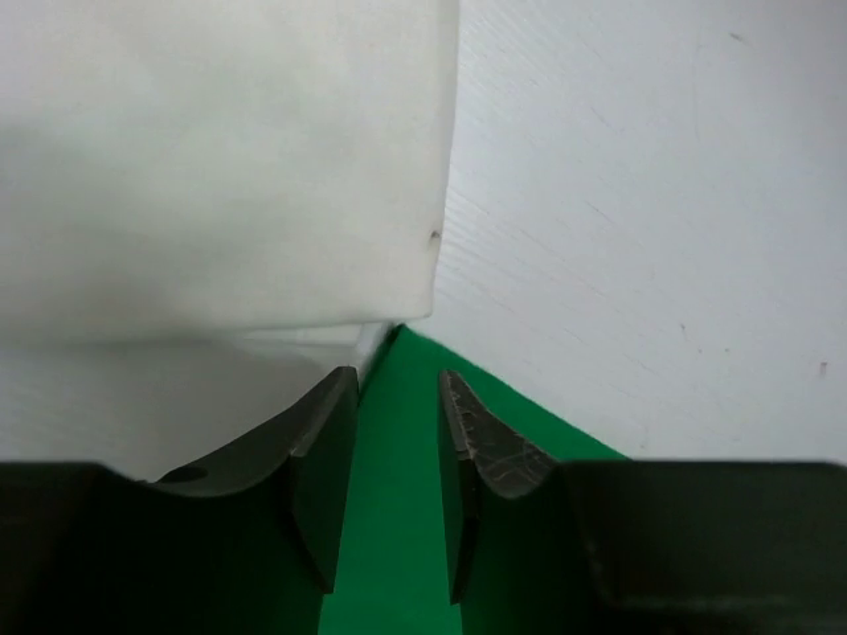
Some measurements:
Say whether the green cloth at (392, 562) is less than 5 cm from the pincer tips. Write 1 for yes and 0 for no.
0
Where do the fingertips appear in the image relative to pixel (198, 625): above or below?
above
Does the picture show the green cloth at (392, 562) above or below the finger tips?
below
